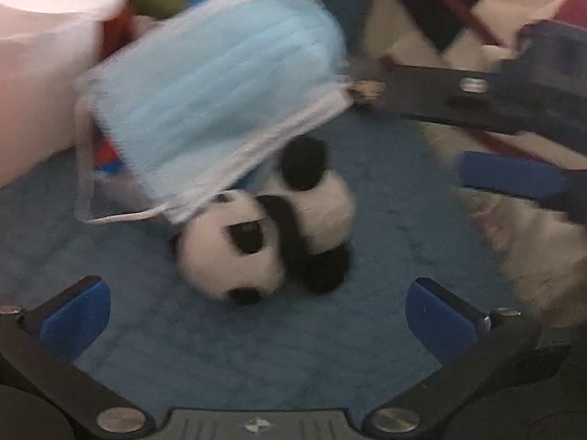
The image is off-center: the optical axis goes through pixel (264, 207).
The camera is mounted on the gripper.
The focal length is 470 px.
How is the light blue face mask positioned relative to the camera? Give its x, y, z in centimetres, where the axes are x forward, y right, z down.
(24.3, -3.1, -3.7)

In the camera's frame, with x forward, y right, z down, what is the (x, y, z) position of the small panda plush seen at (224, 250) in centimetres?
(22.6, -1.7, 3.7)

